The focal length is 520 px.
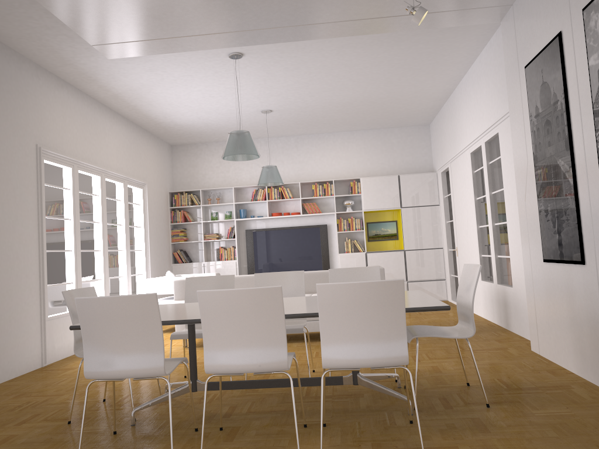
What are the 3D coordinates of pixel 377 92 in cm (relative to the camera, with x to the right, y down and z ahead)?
(120, -189, 806)

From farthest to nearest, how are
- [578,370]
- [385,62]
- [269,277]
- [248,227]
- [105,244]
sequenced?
[248,227], [105,244], [385,62], [269,277], [578,370]

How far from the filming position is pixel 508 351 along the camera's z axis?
200 inches

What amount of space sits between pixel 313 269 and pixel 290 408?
6678mm

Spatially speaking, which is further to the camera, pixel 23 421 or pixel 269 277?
pixel 269 277

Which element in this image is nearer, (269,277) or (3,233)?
(269,277)

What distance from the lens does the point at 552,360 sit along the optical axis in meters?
4.57

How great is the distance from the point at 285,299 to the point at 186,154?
7306 millimetres

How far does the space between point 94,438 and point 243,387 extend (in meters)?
1.03

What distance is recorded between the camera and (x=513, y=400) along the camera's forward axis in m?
3.54

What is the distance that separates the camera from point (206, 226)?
10672mm

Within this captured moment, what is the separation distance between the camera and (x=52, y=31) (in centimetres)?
530

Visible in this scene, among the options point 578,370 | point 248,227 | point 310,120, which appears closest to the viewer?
point 578,370

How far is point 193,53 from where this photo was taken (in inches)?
240

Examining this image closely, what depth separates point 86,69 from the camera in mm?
6373

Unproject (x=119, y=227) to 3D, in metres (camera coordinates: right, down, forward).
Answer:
(-2.84, 0.21, 8.17)

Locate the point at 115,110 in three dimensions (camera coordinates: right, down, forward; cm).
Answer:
(-289, -163, 815)

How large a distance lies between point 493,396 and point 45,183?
17.5 ft

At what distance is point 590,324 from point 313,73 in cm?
466

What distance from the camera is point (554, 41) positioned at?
405 centimetres

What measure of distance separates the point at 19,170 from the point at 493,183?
221 inches

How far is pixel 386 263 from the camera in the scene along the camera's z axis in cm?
1002

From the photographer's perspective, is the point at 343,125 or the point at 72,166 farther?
the point at 343,125
